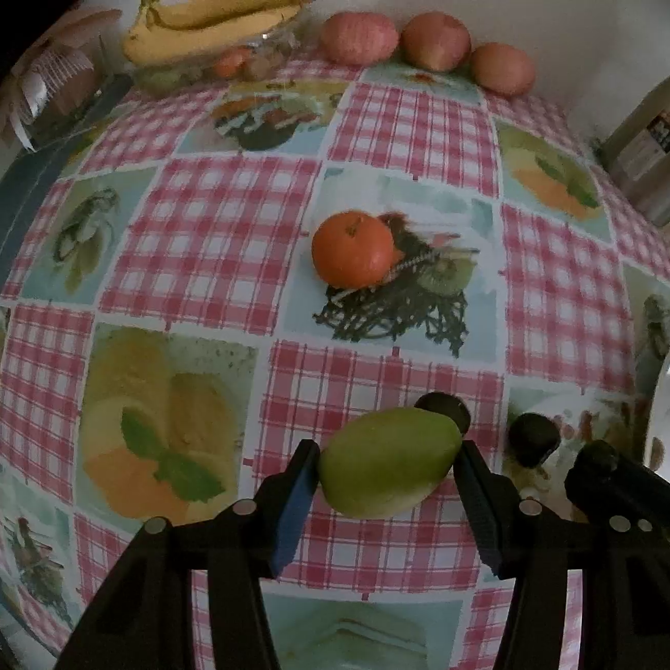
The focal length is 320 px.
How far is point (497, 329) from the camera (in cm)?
17.0
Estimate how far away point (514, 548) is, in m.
0.065
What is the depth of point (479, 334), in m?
0.168
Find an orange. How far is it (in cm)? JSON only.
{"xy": [353, 247], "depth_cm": 13.4}
